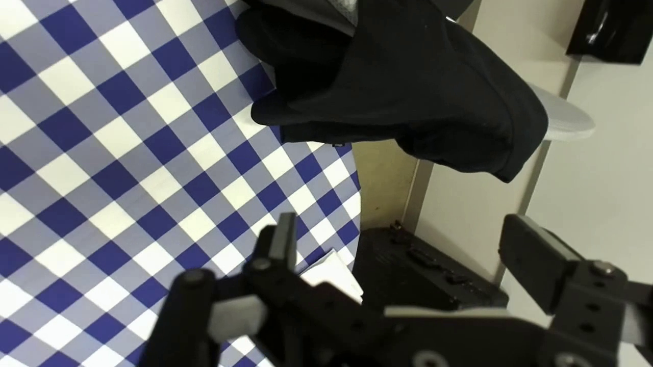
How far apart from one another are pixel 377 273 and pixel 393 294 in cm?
13.0

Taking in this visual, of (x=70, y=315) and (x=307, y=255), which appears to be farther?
(x=307, y=255)

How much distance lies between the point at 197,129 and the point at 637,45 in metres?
1.423

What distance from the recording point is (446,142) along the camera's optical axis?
0.358 metres

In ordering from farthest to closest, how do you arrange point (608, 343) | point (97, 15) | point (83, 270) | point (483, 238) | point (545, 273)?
point (483, 238) > point (83, 270) > point (97, 15) > point (545, 273) > point (608, 343)

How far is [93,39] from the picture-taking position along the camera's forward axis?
47.7 centimetres

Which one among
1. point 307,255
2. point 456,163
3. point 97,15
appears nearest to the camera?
point 456,163

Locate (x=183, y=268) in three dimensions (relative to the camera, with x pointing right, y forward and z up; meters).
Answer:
(-0.244, 0.638, -0.144)

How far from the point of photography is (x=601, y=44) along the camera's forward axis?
4.299ft

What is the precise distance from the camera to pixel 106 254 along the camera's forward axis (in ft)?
1.861

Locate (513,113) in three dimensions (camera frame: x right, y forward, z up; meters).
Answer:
(0.155, 0.310, 0.059)

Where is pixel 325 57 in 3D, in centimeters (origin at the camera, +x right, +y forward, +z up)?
(-0.2, 38.7, 13.2)

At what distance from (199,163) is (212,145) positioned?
0.118 feet

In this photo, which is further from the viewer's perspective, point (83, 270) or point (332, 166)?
point (332, 166)

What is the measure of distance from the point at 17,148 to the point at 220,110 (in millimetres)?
261

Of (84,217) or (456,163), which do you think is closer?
(456,163)

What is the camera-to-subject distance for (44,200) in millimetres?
506

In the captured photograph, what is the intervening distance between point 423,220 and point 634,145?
39.11 inches

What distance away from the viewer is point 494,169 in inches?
13.54

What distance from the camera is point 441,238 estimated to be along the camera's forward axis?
194.0 centimetres

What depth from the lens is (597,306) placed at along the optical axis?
92mm

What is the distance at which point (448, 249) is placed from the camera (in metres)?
1.898

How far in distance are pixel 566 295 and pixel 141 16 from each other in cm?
56.2
